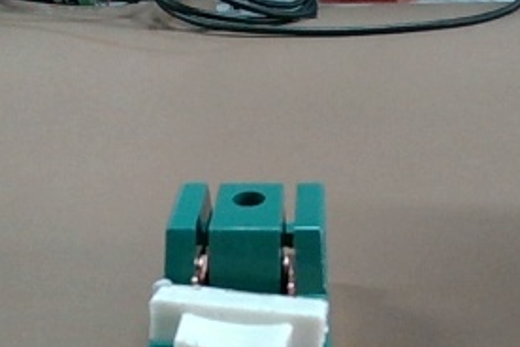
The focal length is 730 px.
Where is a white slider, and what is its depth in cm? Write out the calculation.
Position in the image: (215, 327)
Edge pixels: (151, 320), (324, 339)
Size in the image = √((324 − 151)² + (339 − 320)²) = 174 px
Real size ≈ 3.7 cm
Distance = focal length × real size ÷ size in the image = 730 × 3.7 ÷ 174 = 15.5 cm
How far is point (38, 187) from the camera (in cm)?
31.8
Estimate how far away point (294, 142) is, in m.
0.354
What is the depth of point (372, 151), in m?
0.343
